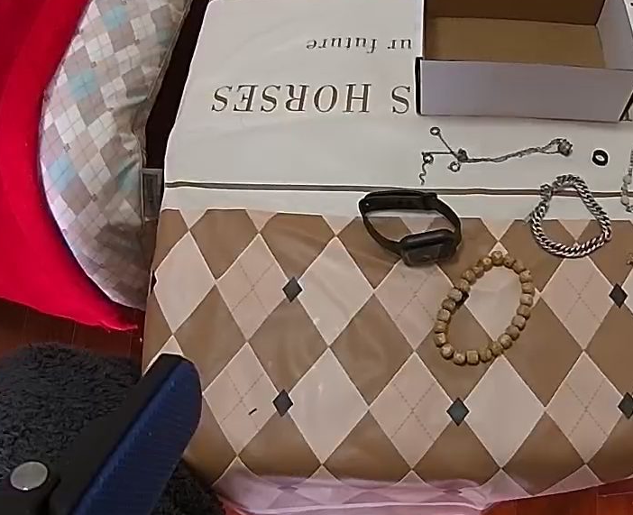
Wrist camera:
- What distance separates the spot at (291,228) from the camera (mm)? Digits only.
= 426
- Camera distance of the spot at (449,377) (mm)? Digits only.
= 367
- Say whether the spot at (0,306) sits closer to the lens than the spot at (320,471) does.
= no
- how far is the spot at (109,36) from the spot at (525,82) in real life
Use mm. Digits only.
= 414
- How far from the camera would you say the spot at (278,4) is (mm)? Digits only.
= 516
- Compute the depth of the spot at (525,82) in camera coordinates. Use mm. Digits only.
= 383
